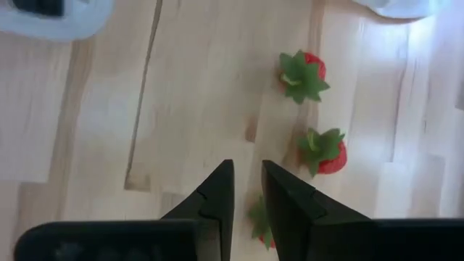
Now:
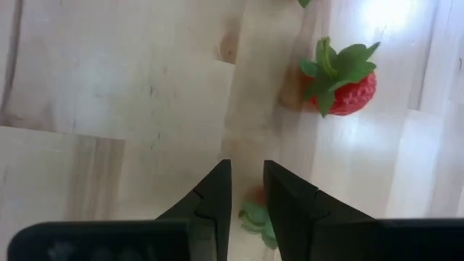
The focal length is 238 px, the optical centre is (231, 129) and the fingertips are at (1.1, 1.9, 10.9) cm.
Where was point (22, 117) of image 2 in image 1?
[135, 183]
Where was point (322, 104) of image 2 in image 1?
[312, 167]
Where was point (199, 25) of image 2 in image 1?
[232, 121]
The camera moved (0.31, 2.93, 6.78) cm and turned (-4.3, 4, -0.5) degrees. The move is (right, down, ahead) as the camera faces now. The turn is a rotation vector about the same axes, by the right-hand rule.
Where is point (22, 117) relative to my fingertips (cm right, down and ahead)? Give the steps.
Match in image 1: (135, 183)
Lens distortion: small
Without the rotation = (135, 183) rotated by (4.3, -4, 0.5) degrees = (116, 165)
Parallax in x = 116 - 22 = 94 px
Pixels from centre = 116 - 231 = -115 px
Depth = (focal length * move right - pixels from centre * move ahead) / parallax = (238 * 0.31 - (-115) * 6.78) / 94 = (73.78 - (-779.7)) / 94 = 853.48 / 94 = 9.1 cm
Right of the camera = (x - centre x) * depth / focal length = (22 - 231) * 9.1 / 238 = -8.0 cm
Down from the camera = (y - centre y) * depth / focal length = (117 - 129) * 9.1 / 238 = -0.5 cm
Offset = (right, down, depth) - fingertips = (-8.0, -0.5, 9.1) - (1.1, 1.9, 10.9) = (-9.1, -2.4, -1.8) cm
Would closing now pinch that exact spot? no
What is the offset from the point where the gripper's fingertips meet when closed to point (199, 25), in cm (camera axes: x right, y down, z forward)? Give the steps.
Match in image 1: (232, 121)
Lens distortion: small
Without the rotation = (232, 121) rotated by (4.3, -4, 0.5) degrees = (215, 103)
Parallax in y = 103 - 25 = 78 px
Pixels from centre = 103 - 129 = -26 px
Depth = (focal length * move down - pixels from centre * move ahead) / parallax = (238 * 2.93 - (-26) * 6.78) / 78 = (697.34 - (-176.28)) / 78 = 873.62 / 78 = 11.2 cm
Right of the camera = (x - centre x) * depth / focal length = (199 - 231) * 11.2 / 238 = -1.5 cm
Down from the camera = (y - centre y) * depth / focal length = (25 - 129) * 11.2 / 238 = -4.9 cm
Offset = (right, down, depth) - fingertips = (-1.5, -4.9, 11.2) - (1.1, 1.9, 10.9) = (-2.6, -6.8, 0.3) cm
Would closing now pinch that exact spot? no
